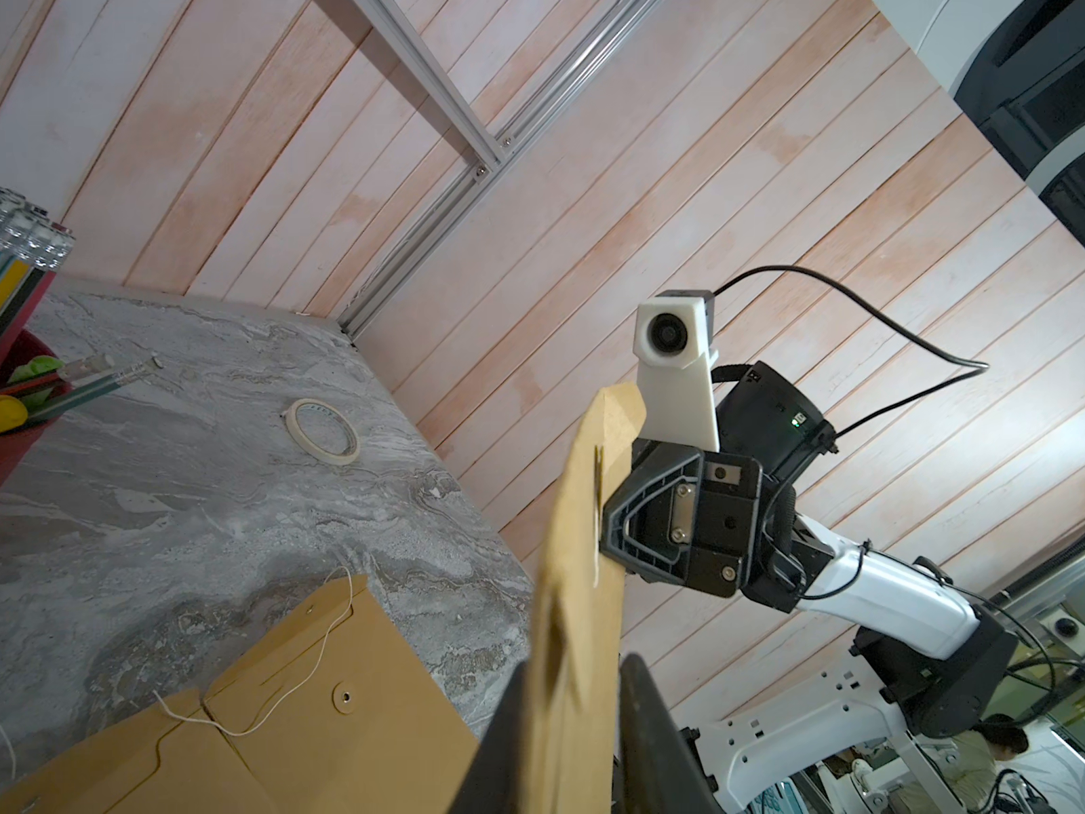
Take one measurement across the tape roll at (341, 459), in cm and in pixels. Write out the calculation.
True size ≈ 9.5 cm
Edge pixels: (294, 402), (351, 462)
Size in the image = sqrt((351 - 294)^2 + (462 - 402)^2) = 83 px
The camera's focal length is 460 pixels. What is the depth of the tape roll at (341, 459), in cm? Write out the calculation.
Depth = focal length * true size / size in the image = 460 * 9.5 / 83 = 52.7 cm
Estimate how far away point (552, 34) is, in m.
0.658
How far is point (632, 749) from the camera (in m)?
0.073
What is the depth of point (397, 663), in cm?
42.9
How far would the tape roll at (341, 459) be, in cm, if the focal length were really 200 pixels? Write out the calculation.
Depth = focal length * true size / size in the image = 200 * 9.5 / 83 = 22.9 cm
